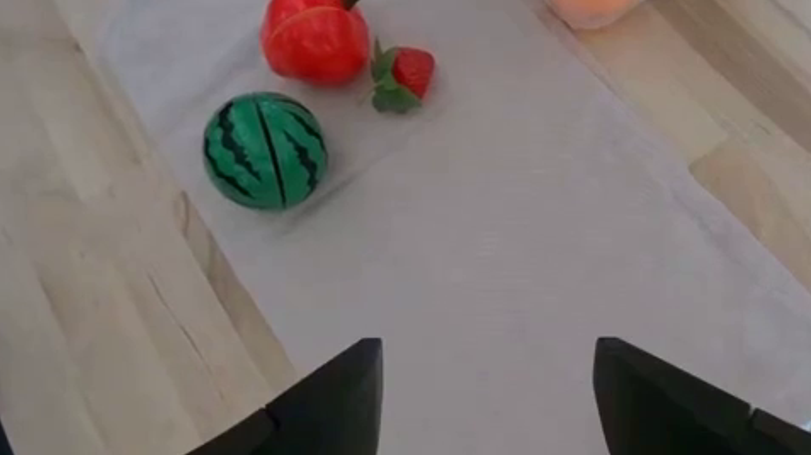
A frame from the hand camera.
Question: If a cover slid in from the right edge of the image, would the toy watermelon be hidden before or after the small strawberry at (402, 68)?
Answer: after

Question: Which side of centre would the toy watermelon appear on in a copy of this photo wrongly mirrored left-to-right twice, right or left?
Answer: left

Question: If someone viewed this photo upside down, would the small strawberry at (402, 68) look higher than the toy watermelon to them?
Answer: no

